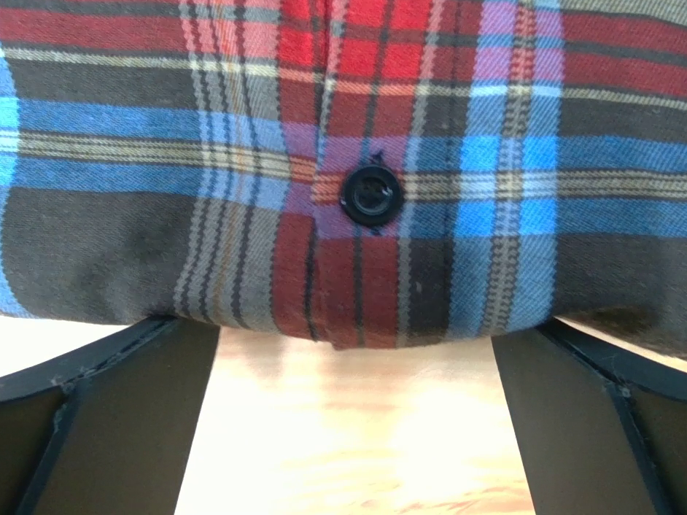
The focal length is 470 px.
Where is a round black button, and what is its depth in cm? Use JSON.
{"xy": [370, 195], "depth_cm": 10.4}
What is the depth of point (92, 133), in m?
0.106
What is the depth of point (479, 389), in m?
0.161
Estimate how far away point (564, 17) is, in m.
0.106
